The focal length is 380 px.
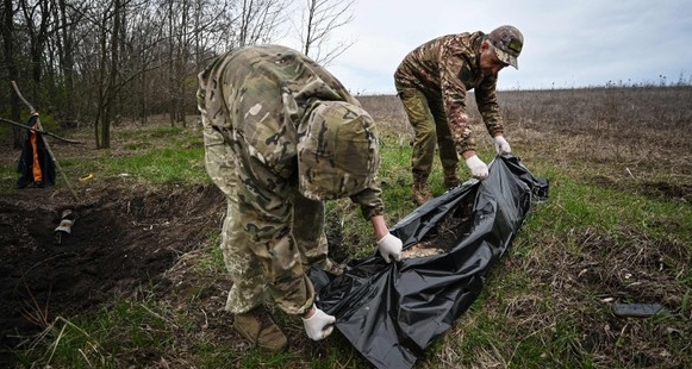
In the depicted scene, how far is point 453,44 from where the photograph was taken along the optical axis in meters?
3.01

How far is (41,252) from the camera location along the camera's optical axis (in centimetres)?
321

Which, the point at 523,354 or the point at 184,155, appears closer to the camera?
the point at 523,354

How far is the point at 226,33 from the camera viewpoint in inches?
434

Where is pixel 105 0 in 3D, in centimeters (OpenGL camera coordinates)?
(-533, 408, -838)

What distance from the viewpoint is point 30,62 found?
8.21m

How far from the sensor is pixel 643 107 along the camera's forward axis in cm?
1147

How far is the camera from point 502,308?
2.00 m

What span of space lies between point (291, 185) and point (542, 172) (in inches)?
154

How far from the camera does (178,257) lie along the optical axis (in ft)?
9.53

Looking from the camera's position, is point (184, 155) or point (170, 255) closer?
point (170, 255)

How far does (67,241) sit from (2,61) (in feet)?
23.9

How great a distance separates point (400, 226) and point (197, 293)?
1.35 metres

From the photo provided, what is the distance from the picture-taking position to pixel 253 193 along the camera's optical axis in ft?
5.03

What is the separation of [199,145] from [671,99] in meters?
15.9

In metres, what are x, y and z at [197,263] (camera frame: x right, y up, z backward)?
(-1.07, -0.57, -2.76)

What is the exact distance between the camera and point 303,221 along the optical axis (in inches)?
89.7

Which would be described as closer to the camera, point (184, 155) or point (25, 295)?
point (25, 295)

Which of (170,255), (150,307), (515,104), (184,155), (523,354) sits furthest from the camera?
(515,104)

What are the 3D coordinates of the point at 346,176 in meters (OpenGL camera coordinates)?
(0.00, 0.03, -1.36)

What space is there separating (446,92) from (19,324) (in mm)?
3119

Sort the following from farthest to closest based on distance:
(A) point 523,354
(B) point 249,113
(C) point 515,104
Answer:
(C) point 515,104 → (A) point 523,354 → (B) point 249,113

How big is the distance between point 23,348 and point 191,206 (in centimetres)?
218
